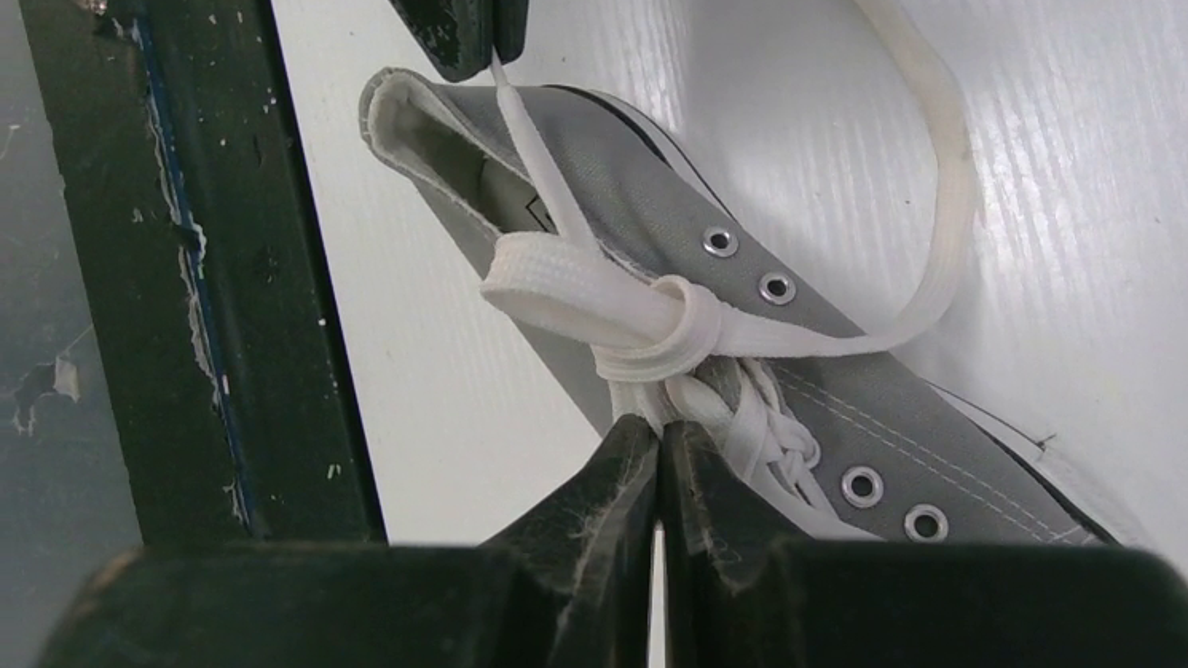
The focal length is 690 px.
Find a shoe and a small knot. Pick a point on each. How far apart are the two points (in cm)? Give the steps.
Shoe: pixel (622, 209), depth ≈ 16.3 cm
Small knot: pixel (649, 364), depth ≈ 12.6 cm
Offset in the image plane ≈ 3.7 cm
Depth offset = 16.3 − 12.6 = 3.7 cm
Total distance = √(offset in the image plane² + depth offset²) = √(3.7² + 3.7²) = 5.2 cm
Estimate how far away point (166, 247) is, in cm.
28.7
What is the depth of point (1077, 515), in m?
0.150
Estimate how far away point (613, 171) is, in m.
0.166
